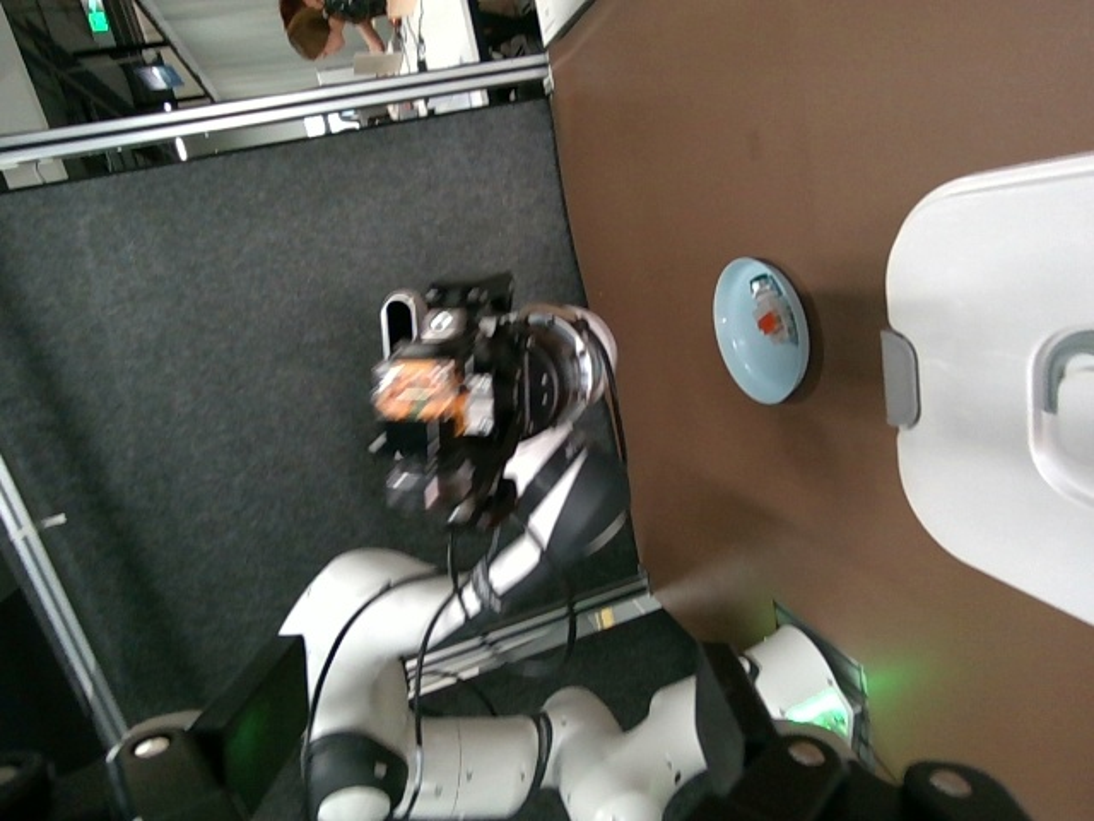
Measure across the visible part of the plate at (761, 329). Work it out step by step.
True size ≈ 17.9 cm
Edge pixels: (743, 259), (779, 400)
Size in pixels = sqrt((779 - 743)^2 + (400 - 259)^2) = 146 px
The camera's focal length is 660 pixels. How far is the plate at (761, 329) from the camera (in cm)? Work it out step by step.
Distance = focal length * true size / size in pixels = 660 * 17.9 / 146 = 80.9 cm
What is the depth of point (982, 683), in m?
0.638
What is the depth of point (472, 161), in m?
1.353
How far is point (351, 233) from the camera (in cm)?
132.7
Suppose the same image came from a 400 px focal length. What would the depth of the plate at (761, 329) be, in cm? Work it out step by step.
Distance = focal length * true size / size in pixels = 400 * 17.9 / 146 = 49.0 cm
